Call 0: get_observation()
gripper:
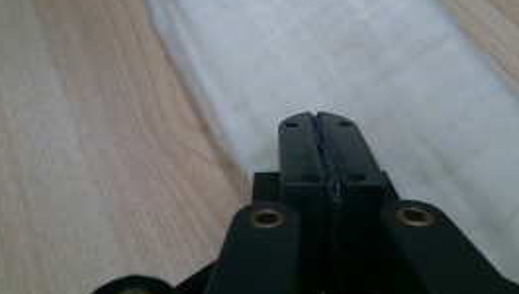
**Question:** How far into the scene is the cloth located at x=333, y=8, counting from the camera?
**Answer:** 134 mm

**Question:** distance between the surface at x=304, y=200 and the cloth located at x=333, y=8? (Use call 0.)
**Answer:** 82 mm

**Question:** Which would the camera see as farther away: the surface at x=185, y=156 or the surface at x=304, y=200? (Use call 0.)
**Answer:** the surface at x=185, y=156

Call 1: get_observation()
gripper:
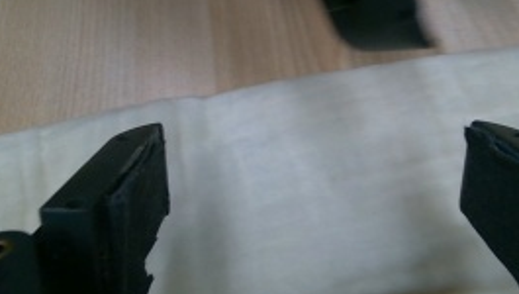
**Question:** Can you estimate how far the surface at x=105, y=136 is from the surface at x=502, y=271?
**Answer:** 122 mm

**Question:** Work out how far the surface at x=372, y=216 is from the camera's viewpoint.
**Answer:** 121 mm

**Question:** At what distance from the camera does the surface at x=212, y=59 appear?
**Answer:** 145 mm

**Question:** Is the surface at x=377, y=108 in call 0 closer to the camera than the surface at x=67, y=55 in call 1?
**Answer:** yes

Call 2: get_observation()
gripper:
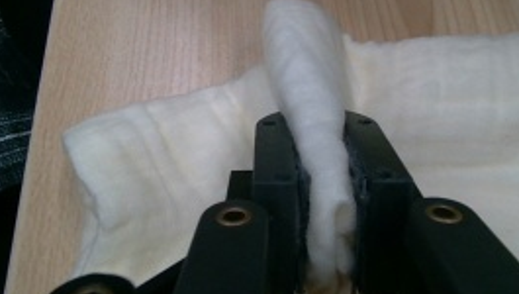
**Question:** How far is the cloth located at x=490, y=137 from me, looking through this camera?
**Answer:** 114 mm

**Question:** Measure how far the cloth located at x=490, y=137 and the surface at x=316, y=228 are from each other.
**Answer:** 65 mm

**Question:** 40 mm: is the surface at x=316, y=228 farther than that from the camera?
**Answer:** yes

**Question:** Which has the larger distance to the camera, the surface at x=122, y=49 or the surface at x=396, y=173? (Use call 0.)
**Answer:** the surface at x=122, y=49

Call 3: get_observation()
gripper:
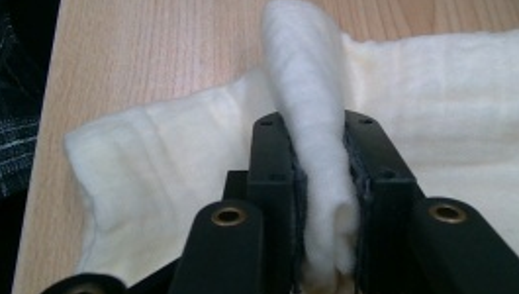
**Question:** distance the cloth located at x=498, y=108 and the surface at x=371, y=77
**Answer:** 40 mm

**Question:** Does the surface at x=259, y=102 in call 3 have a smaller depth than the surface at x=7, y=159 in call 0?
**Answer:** yes

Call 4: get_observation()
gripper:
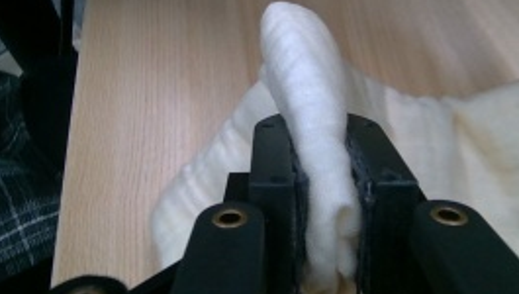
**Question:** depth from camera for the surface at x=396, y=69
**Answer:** 176 mm

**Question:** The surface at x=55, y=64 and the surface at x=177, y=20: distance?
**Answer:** 154 mm

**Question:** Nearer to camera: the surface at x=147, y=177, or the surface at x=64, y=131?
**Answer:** the surface at x=147, y=177

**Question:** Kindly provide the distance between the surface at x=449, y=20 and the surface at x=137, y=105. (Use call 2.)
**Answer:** 97 mm

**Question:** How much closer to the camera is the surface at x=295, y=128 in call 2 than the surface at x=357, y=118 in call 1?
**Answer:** 40 mm

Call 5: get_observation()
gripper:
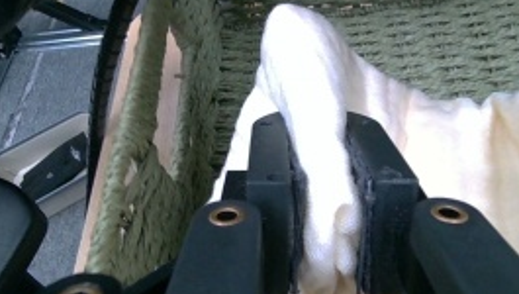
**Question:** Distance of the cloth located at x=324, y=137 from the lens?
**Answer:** 90 mm

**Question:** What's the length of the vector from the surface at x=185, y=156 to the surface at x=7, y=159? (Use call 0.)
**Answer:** 53 mm

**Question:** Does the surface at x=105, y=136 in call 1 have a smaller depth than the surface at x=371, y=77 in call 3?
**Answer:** no

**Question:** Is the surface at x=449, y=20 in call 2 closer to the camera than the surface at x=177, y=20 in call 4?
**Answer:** yes

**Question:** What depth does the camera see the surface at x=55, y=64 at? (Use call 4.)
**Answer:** 319 mm

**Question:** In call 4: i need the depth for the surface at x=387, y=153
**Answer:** 81 mm

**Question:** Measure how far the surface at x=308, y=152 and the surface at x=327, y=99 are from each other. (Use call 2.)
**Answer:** 15 mm

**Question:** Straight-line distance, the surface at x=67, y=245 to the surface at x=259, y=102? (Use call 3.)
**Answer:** 63 mm

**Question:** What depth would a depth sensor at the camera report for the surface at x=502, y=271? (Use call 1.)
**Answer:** 113 mm

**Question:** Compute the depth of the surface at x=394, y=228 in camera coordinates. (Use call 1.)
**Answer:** 119 mm

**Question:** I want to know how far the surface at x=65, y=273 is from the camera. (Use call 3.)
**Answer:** 112 mm

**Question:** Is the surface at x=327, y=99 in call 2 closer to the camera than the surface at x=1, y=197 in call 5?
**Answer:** yes

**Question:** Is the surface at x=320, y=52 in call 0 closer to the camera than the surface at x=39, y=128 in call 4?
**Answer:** yes

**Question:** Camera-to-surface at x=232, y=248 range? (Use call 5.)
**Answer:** 63 mm

